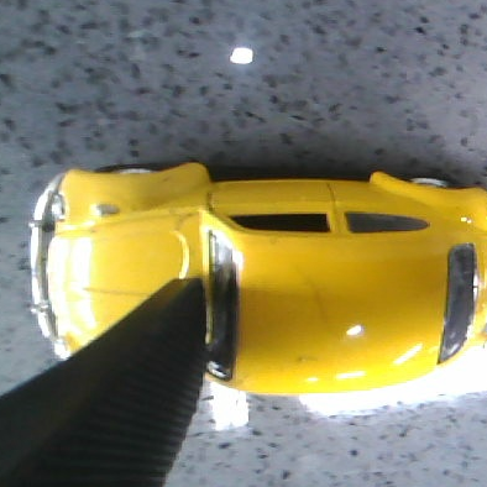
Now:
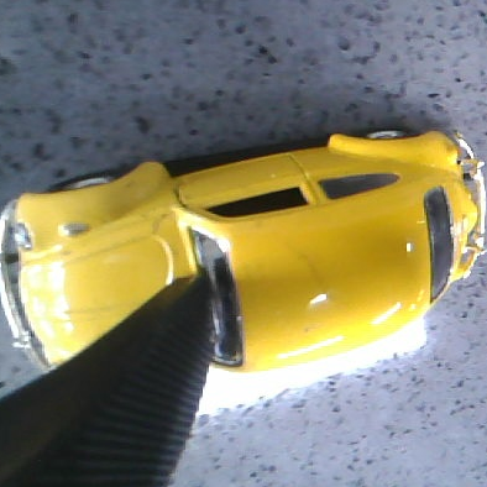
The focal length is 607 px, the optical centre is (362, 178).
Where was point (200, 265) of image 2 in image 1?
moved
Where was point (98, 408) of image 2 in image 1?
on the gripper
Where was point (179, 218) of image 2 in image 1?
moved
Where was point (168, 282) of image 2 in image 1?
moved
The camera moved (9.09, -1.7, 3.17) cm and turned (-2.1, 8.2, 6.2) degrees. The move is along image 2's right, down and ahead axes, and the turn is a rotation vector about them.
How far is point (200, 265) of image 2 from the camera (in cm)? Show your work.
In image 1: it moved, so can't triangulate
Depth by eye ~ 11.4 cm
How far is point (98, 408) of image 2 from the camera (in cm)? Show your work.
In image 1: it moves with the camera, so can't triangulate
Depth by eye ~ 7.1 cm
